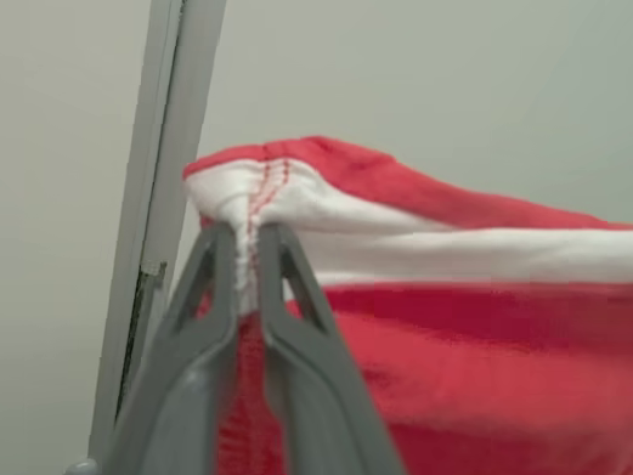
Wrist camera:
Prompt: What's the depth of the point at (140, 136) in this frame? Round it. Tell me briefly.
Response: 23 inches or so.

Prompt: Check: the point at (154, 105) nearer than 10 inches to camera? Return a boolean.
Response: False

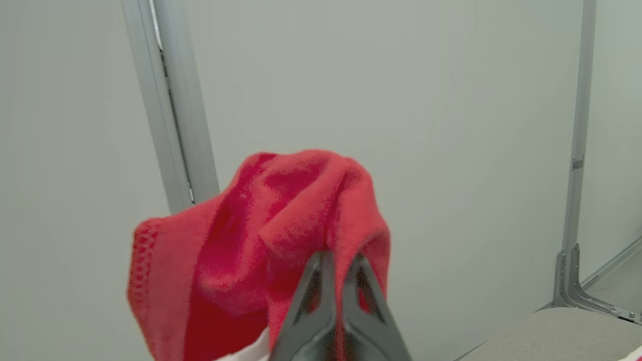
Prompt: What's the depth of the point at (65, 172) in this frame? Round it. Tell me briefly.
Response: 18 inches or so.

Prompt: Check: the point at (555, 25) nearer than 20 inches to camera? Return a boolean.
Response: False

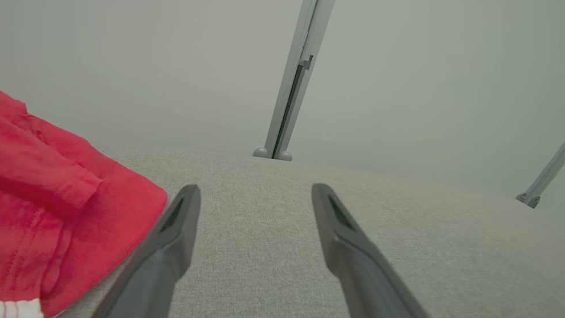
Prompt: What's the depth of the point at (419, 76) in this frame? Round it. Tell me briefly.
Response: 31 inches or so.

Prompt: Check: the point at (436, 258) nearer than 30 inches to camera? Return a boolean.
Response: True

